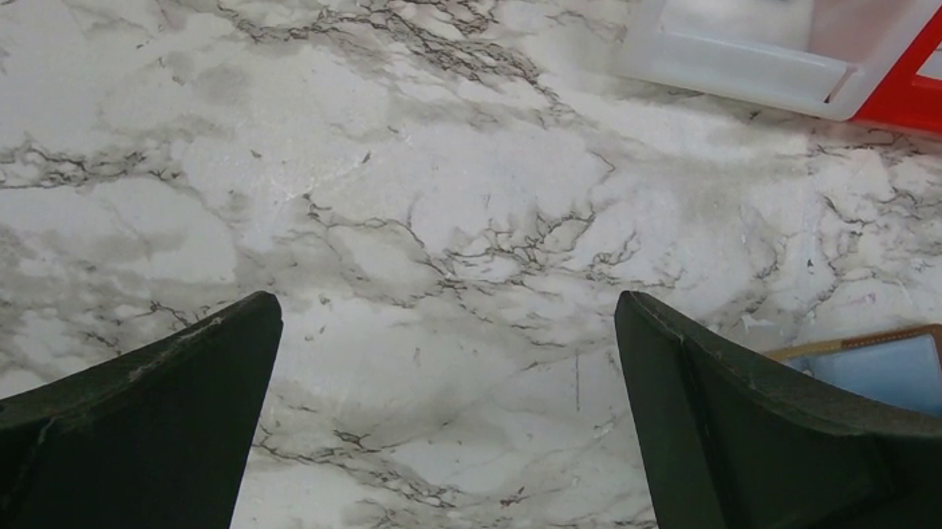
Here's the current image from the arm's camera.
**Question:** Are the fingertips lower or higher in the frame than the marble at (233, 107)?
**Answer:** Lower.

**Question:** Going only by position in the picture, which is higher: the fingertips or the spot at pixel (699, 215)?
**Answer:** The spot at pixel (699, 215).

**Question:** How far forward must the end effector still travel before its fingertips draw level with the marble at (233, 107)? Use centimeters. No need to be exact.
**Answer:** 16

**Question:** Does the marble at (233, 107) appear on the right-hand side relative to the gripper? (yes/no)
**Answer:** No.

